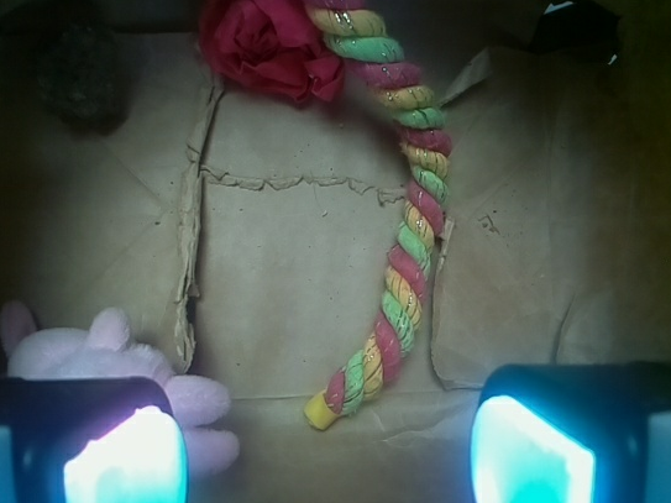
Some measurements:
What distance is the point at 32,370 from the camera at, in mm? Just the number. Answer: 121
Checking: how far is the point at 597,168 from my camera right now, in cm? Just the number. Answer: 16.1
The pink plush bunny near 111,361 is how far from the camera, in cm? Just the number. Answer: 12.2
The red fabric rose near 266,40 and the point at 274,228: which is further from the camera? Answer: point at 274,228
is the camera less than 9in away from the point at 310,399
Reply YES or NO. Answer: YES
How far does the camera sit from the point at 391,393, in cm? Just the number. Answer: 16.1
